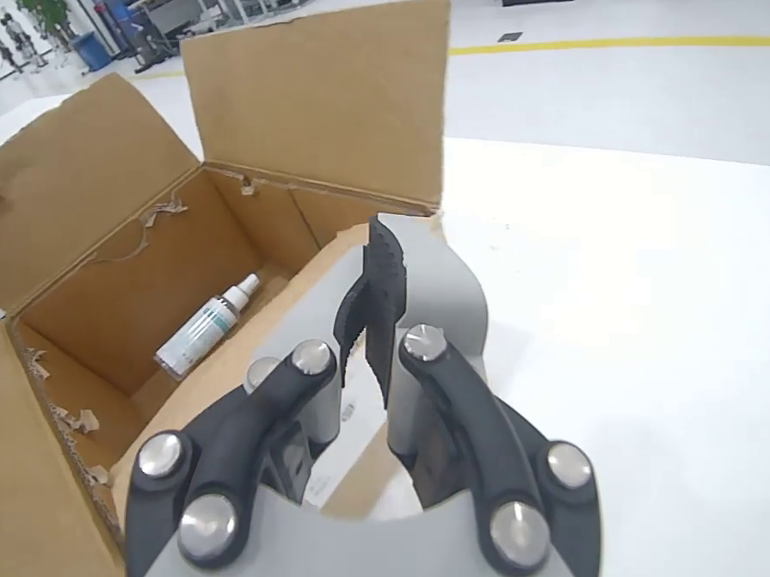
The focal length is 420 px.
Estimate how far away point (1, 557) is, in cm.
17.3
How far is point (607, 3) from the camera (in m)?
2.284
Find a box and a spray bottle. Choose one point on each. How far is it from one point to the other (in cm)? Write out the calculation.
Box: pixel (52, 256), depth ≈ 36.9 cm
Spray bottle: pixel (206, 326), depth ≈ 44.5 cm
Gap across the image ≈ 13.6 cm
Depth gap = 44.5 − 36.9 = 7.6 cm
Straight-line distance = √(gap across the image² + depth gap²) = √(13.6² + 7.6²) = 15.6 cm
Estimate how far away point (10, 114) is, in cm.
203.2
